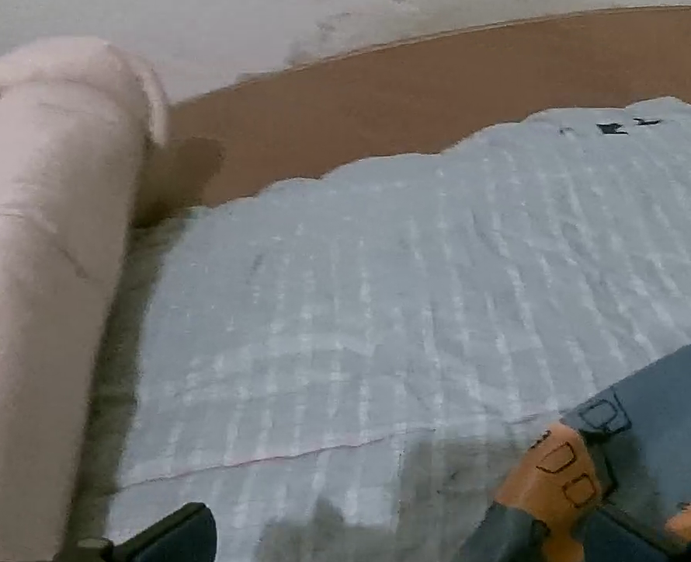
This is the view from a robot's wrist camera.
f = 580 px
> How far off is the spot at pixel 558,113 from the spot at pixel 43,538 in centimeters? Leave out the unit.
53.3
> Say which is nearer to the lens: the spot at pixel 588,82 or the spot at pixel 377,350.
spot at pixel 377,350
> Tell me the distance from the viewpoint to the spot at pixel 43,538. Use centimeters. Leave out the unit.
24.2
> Camera-to-spot at pixel 222,82 range in centimeters? Leave out the unit.
130.9
> When you look at this photo, can you tell me which of the two, the spot at pixel 155,91 or the spot at pixel 558,113, is positioned farther away from the camera that took it?
spot at pixel 155,91
> Distance of the spot at pixel 348,105 from the lens in centimeters? Leave out the unit.
87.3
> Distance from the spot at pixel 588,82 to the spot at pixel 155,91 in centimeters? Leave out the unit.
56.6
